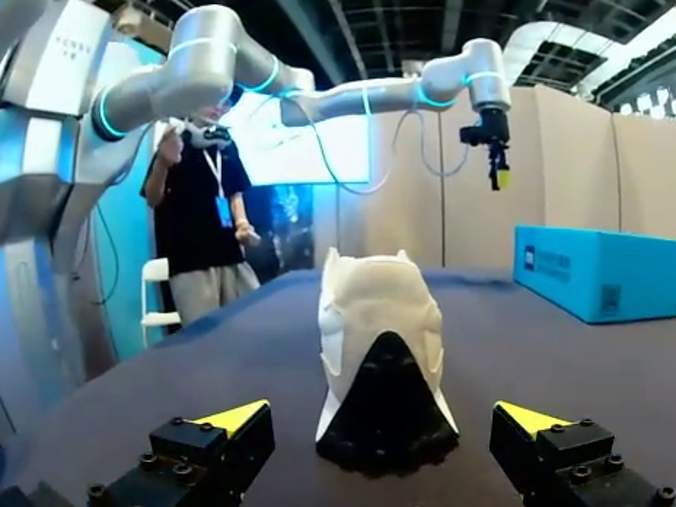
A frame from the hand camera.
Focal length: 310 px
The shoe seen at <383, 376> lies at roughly 14.2 centimetres from the camera.
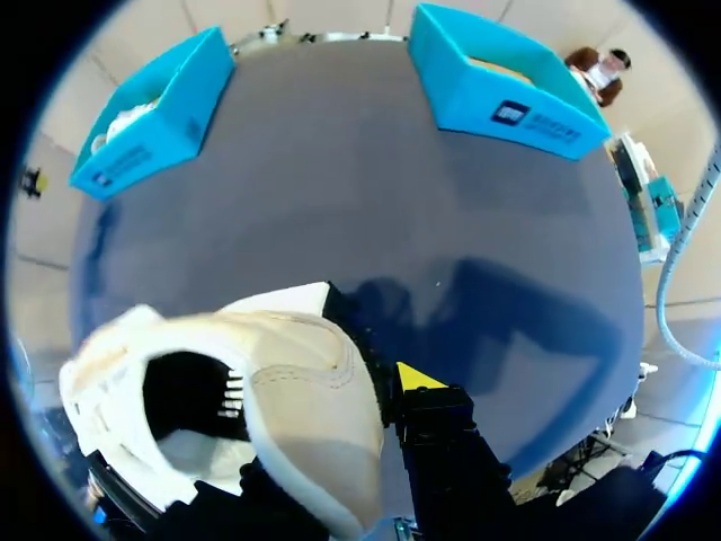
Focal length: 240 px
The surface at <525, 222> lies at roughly 31.7 centimetres from the camera.
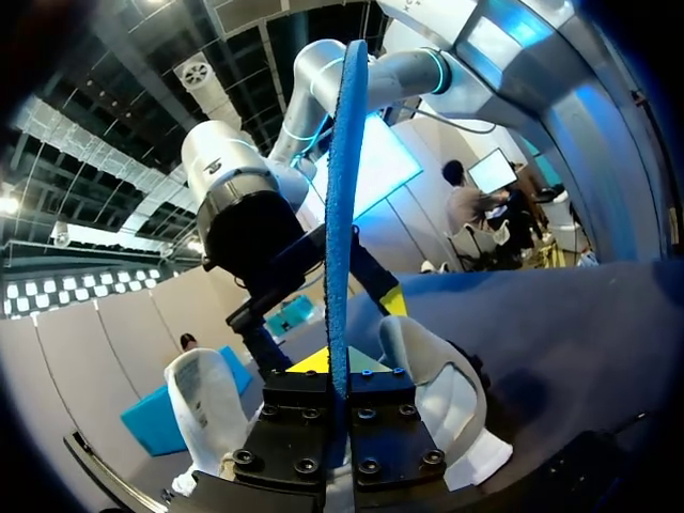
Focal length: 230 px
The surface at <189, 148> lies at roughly 22.6 centimetres from the camera.
